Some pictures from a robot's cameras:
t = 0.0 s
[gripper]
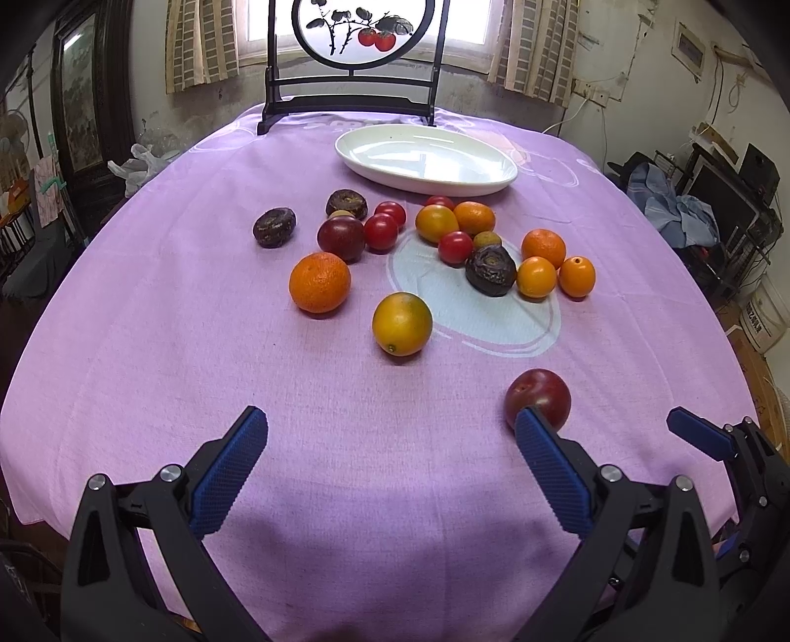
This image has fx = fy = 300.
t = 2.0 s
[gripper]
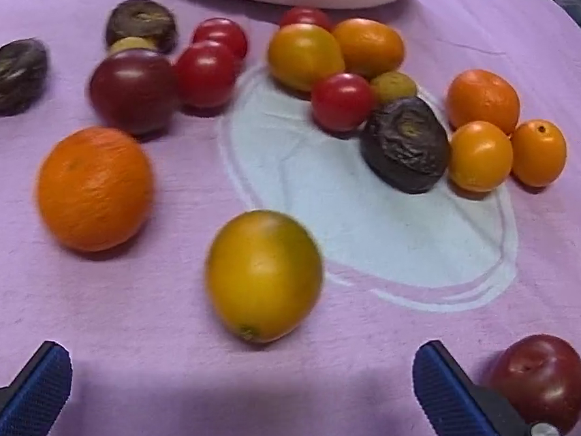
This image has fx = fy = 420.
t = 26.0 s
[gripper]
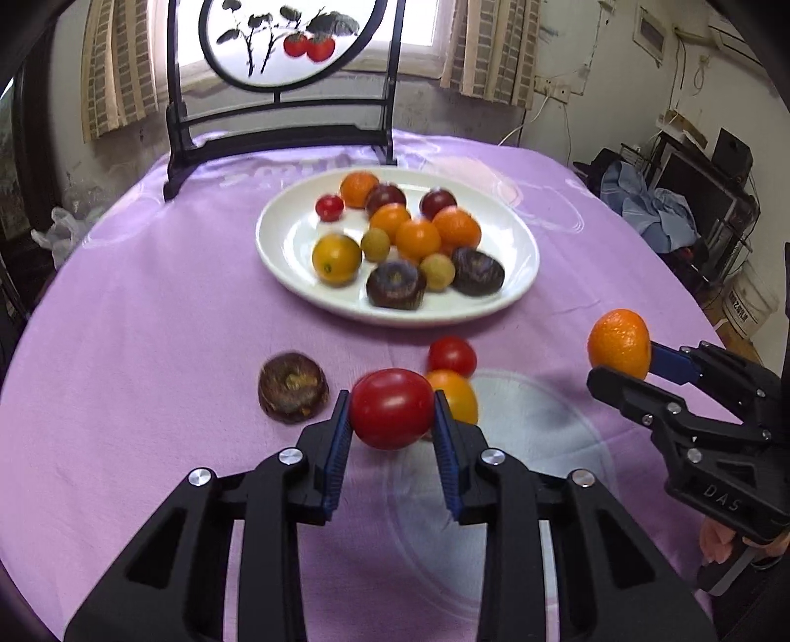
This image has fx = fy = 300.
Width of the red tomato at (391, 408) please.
0.03 meters
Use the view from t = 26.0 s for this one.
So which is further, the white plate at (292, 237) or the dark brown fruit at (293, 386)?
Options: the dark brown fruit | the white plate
the white plate
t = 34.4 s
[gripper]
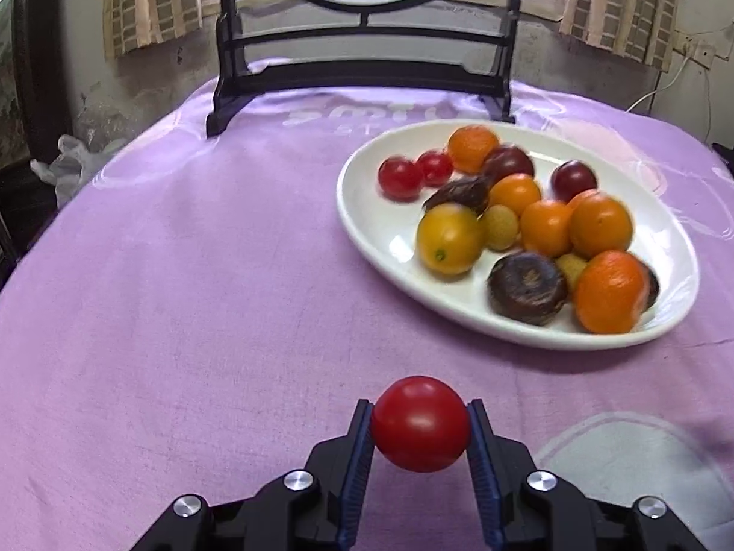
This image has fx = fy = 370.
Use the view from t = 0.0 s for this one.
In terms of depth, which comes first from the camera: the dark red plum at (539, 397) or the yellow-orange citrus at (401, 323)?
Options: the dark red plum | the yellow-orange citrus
the dark red plum
